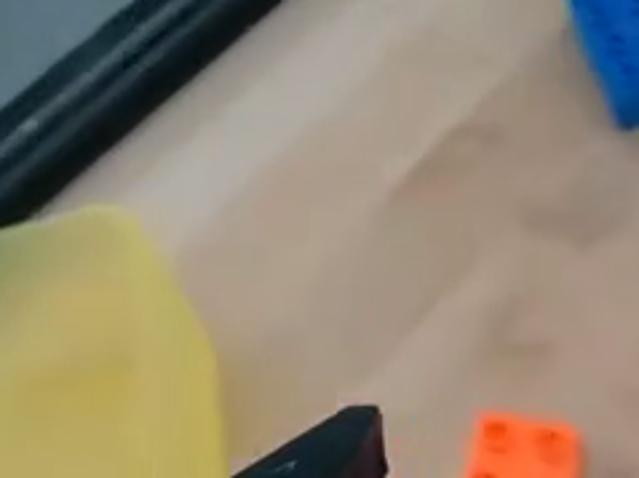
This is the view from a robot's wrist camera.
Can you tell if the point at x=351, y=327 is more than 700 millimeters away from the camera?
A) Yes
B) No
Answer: B)
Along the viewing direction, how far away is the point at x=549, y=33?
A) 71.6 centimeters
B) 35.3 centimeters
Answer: B)
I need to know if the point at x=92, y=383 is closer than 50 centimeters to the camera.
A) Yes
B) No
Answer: A)
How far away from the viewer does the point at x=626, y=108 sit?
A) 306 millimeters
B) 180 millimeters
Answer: A)
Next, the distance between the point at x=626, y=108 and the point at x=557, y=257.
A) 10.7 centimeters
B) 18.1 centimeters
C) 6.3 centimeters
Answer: C)
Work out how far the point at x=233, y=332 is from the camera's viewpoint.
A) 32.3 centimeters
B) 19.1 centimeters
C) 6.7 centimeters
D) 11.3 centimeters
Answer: A)
